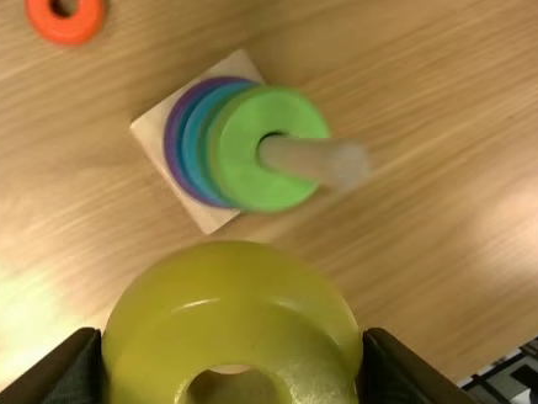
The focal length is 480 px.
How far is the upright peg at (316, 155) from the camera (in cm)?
15.6
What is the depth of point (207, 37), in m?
0.305
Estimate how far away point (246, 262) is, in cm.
8.3
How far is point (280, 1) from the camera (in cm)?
31.2
